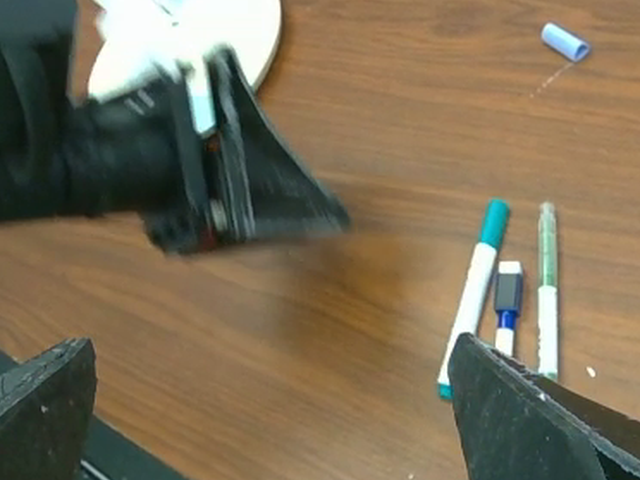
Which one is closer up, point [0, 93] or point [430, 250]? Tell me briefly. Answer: Point [0, 93], it seems.
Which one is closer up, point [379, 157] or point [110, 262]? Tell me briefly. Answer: Point [379, 157], it seems.
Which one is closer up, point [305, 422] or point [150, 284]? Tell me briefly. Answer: Point [305, 422], it seems.
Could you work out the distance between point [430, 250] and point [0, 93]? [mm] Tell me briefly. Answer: About 262 mm.
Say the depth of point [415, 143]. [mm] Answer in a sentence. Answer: It's 468 mm away.
